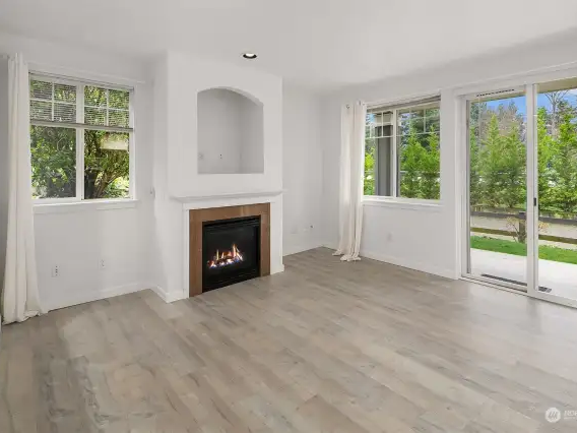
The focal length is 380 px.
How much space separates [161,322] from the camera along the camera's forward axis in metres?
3.56

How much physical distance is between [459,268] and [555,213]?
4.23 feet

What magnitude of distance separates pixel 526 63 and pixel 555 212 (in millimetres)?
1626

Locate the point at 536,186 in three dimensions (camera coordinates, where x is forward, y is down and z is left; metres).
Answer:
(4.07, -0.33, -2.71)

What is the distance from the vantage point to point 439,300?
4.09 m

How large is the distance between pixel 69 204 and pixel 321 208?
399cm

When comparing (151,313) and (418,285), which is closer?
(151,313)

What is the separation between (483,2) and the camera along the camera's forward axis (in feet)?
9.49

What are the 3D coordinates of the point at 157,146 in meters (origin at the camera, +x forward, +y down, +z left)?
(4.28, -0.78, 1.46)

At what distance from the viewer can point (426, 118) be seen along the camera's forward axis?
17.2 ft

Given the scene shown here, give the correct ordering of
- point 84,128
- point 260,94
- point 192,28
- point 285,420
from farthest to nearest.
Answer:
1. point 260,94
2. point 84,128
3. point 192,28
4. point 285,420

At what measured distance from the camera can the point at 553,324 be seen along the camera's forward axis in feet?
11.1

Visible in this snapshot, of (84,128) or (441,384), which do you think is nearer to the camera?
(441,384)

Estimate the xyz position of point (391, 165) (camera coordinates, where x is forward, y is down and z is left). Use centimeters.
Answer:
(573, -78, -157)

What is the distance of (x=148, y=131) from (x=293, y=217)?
2.75 metres

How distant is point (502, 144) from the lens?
14.5 feet

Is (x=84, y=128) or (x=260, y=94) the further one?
(x=260, y=94)

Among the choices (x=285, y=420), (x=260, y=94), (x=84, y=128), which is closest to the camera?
(x=285, y=420)

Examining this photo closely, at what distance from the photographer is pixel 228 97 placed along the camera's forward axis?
520 centimetres

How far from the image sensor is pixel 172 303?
4.09 m

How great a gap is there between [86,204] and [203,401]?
8.95 ft

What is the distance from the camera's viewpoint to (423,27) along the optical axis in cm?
341

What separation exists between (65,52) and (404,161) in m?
4.41
